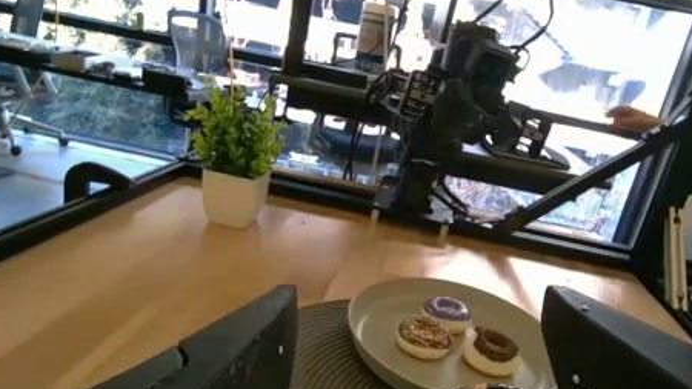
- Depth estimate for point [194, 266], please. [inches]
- 21.0 in
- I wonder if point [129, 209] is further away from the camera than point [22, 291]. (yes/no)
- Yes
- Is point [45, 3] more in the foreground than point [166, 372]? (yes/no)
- No
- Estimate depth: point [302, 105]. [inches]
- 46.6 in
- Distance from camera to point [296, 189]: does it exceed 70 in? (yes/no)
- No
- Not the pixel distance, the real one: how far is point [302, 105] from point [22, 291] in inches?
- 32.2 in
